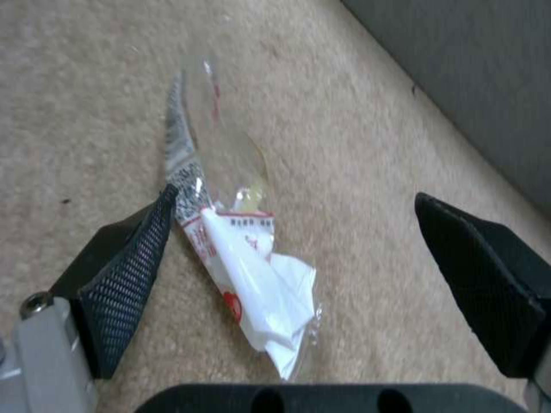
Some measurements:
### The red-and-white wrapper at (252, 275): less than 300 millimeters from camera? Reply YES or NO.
YES

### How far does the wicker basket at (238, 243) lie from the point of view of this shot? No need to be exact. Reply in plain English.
I don't see a wicker basket.

